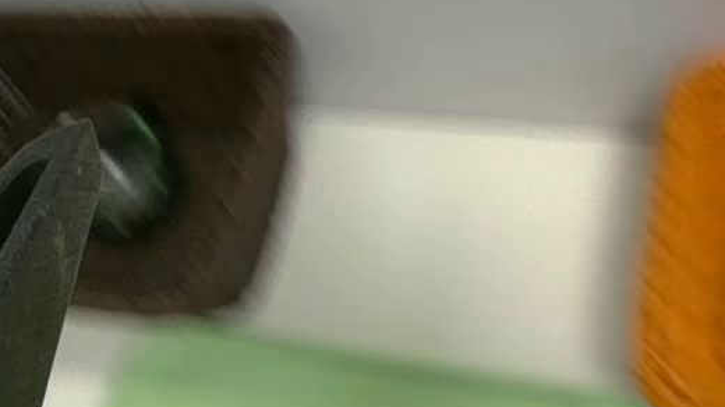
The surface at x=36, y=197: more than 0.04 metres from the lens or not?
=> yes
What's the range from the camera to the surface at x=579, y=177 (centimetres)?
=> 55 centimetres
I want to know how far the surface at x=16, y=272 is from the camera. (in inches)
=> 4 inches
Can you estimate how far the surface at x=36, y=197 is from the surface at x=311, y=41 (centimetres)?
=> 47 centimetres
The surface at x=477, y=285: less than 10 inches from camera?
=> no
